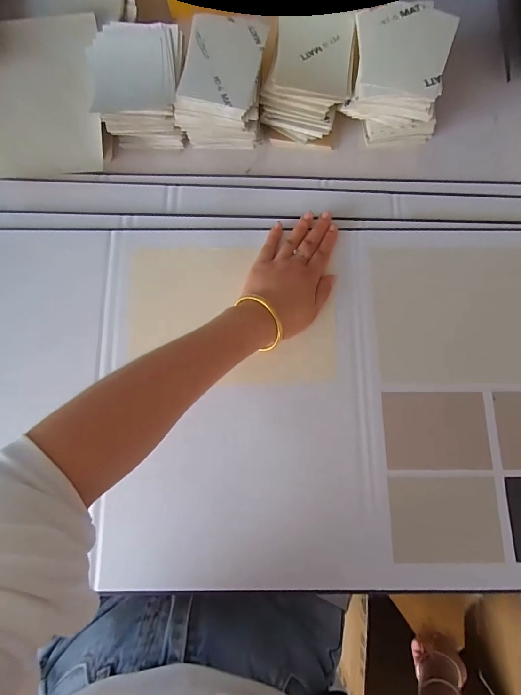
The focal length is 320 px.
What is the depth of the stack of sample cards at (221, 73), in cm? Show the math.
Edge pixels: (226, 16), (215, 149)
Physical span ~ 16.3 cm
Span in pixels = sqrt((226 - 215)**2 + (149 - 16)**2) = 133 px
Depth = focal length * physical span / span in pixels = 320 * 16.3 / 133 = 39.2 cm
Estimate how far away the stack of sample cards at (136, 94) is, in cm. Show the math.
Edge pixels: (136, 22), (136, 148)
Physical span ~ 15.7 cm
Span in pixels = 148 - 22 = 126 px
Depth = focal length * physical span / span in pixels = 320 * 15.7 / 126 = 39.9 cm
